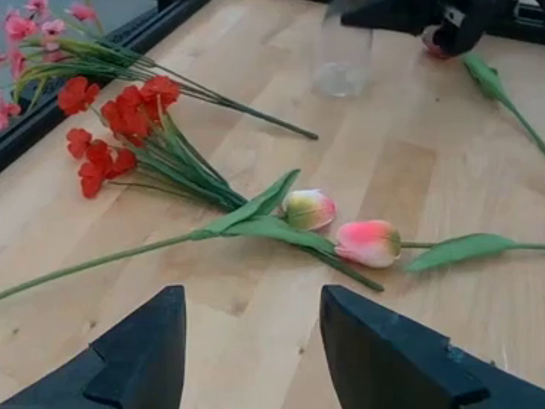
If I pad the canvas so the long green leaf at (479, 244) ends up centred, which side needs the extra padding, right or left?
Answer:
Right
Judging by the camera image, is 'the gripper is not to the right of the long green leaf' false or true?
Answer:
True
